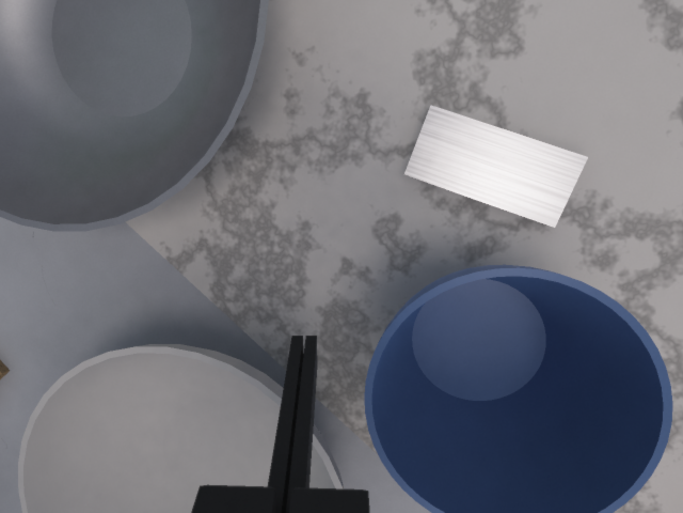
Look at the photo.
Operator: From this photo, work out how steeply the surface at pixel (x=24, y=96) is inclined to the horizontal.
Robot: about 35 degrees
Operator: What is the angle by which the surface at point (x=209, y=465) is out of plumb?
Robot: about 90 degrees
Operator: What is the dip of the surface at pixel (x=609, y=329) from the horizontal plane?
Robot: about 80 degrees
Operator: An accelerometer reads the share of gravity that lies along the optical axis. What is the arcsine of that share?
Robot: about 78 degrees
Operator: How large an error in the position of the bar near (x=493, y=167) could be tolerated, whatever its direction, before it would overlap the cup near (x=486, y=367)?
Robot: about 1.0 inches
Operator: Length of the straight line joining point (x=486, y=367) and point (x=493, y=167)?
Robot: about 3.7 inches
